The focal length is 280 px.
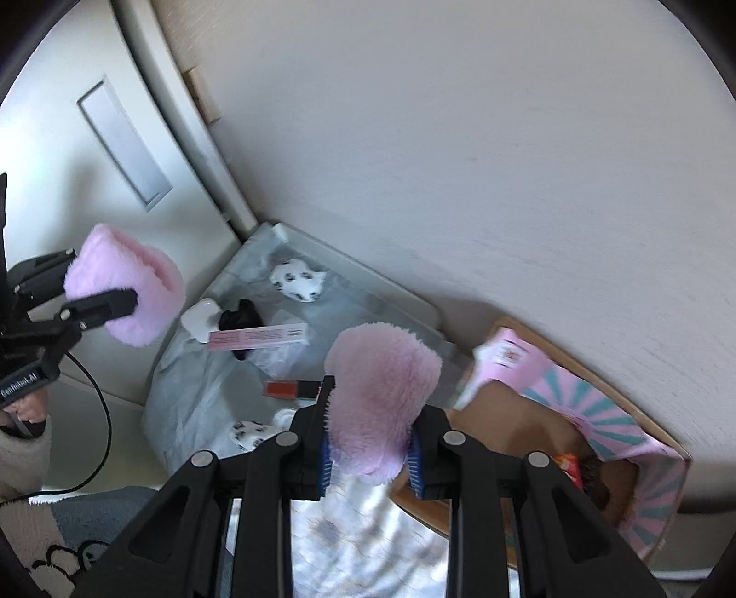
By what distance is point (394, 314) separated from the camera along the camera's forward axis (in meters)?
0.334

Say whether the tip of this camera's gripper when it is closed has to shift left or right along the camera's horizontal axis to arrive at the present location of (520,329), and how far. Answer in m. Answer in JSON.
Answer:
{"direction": "right", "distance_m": 0.131}

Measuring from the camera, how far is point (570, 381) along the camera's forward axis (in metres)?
0.205

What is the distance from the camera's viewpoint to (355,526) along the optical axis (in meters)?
0.244

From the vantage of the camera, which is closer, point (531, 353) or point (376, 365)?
point (376, 365)

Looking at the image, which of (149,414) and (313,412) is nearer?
(313,412)

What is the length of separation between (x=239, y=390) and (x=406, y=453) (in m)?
0.321

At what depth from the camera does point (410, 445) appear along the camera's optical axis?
8.6 cm

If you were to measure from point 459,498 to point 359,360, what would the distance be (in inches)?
2.22

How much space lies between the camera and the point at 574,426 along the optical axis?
23.7 centimetres

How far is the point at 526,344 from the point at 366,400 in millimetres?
194

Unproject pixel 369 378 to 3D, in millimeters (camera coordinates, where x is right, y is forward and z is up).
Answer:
(0, 90, -23)

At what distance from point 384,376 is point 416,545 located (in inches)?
11.28

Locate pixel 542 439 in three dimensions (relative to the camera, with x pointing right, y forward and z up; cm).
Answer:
(19.1, 24.3, -14.5)

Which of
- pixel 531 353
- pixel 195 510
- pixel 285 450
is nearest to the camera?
pixel 195 510

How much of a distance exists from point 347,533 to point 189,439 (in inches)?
9.94

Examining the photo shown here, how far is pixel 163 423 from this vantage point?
335 mm

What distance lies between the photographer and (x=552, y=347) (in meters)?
0.207

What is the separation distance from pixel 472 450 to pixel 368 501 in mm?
250

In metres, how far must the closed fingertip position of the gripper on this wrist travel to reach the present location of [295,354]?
0.233

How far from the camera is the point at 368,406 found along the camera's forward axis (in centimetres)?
8.5

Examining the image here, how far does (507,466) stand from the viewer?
0.065 meters

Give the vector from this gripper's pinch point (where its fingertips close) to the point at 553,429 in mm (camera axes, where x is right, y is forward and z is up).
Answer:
(205, 115, -99)

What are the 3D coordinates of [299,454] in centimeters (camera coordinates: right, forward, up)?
(-2.0, 7.2, -4.2)

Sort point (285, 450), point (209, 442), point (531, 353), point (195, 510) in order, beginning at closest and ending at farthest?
1. point (195, 510)
2. point (285, 450)
3. point (531, 353)
4. point (209, 442)

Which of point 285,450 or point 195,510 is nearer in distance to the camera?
point 195,510

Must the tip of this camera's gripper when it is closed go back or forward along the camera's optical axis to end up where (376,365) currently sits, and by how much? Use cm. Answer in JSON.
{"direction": "back", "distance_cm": 3.7}
